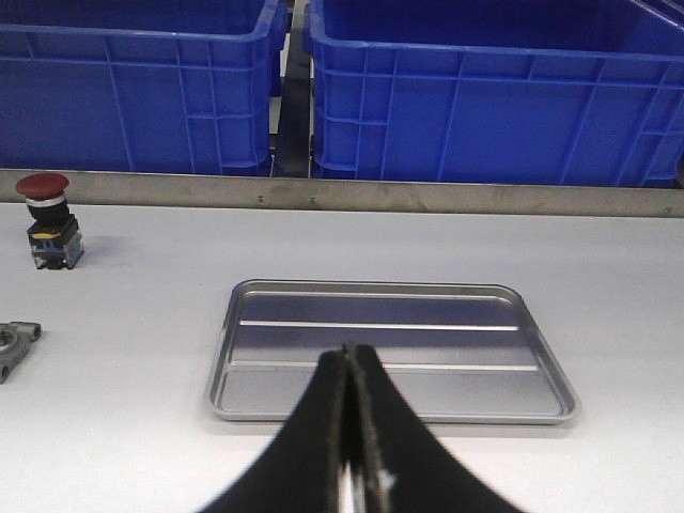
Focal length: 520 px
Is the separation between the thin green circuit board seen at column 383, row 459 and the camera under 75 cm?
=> The camera can't see the thin green circuit board from here.
